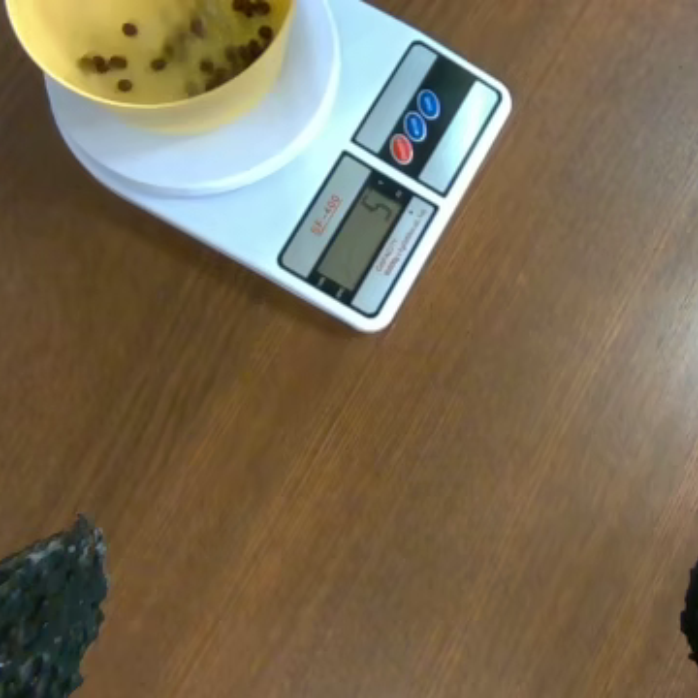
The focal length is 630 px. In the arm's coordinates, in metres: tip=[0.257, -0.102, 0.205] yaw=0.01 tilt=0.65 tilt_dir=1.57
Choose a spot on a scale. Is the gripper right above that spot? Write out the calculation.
Scale: at (320, 187)
Going straight down, the gripper lands at: (396, 502)
Offset right in the image ≈ -0.039 m
Offset up in the image ≈ 0.152 m
Image right, in the arm's axes = (cos(yaw), sin(yaw)) = (cos(0.01), sin(0.01)) = (1.000, 0.010)
Image up, in the arm's axes = (-sin(yaw), cos(yaw)) = (-0.010, 1.000)
Move = offset right * image right + offset up * image up = -0.039 * (1.000, 0.010) + 0.152 * (-0.010, 1.000) = (-0.041, 0.152) m
Goal = tip + move = (0.257, -0.102) + (-0.041, 0.152) = (0.216, 0.050) m
Length of the move = sqrt((-0.041)^2 + 0.152^2) = 0.157 m
Lined up (within 0.02 m)? 0.157 >= 0.02, so no
